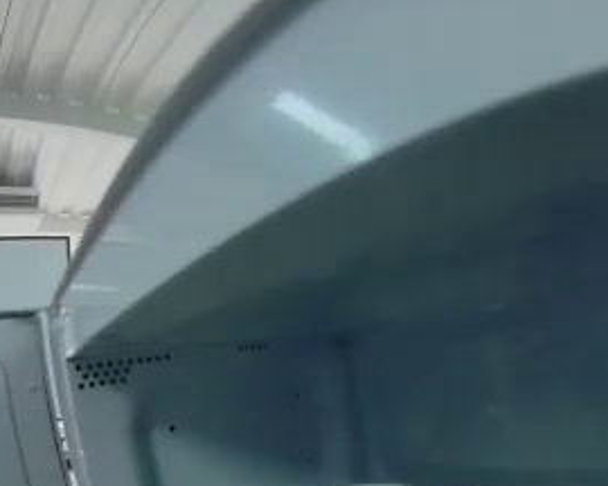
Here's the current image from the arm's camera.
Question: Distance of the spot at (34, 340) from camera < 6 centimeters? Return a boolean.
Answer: False

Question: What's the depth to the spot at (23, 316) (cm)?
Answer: 14.8 centimeters.

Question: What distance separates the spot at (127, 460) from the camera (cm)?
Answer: 15.4 centimeters.

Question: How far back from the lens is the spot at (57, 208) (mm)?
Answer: 3452 millimeters.

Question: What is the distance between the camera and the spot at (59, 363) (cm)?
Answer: 15.3 centimeters.

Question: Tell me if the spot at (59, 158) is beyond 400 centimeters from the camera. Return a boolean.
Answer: False

